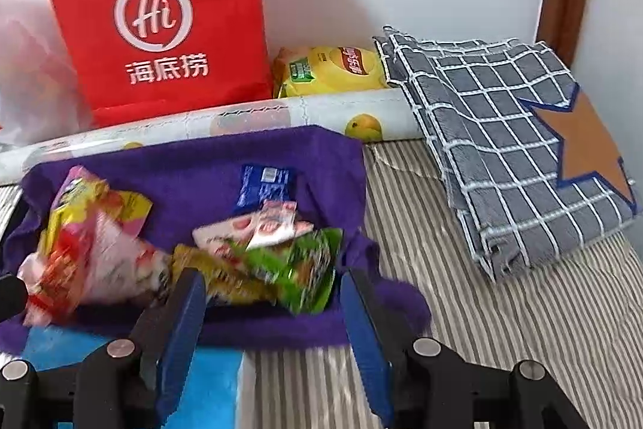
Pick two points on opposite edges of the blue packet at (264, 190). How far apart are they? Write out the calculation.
Real size ≈ 4.6 cm
Opposite edges: (241, 188), (291, 193)
Size in the image = √((291 - 241)² + (193 - 188)²) = 50 px
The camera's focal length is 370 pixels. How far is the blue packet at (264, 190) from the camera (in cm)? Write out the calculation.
Depth = focal length × real size / size in the image = 370 × 4.6 / 50 = 34.0 cm
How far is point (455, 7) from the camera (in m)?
0.454
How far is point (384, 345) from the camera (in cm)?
7.8
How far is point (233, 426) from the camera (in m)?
0.159
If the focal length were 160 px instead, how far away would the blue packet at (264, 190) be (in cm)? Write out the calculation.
Depth = focal length × real size / size in the image = 160 × 4.6 / 50 = 14.7 cm
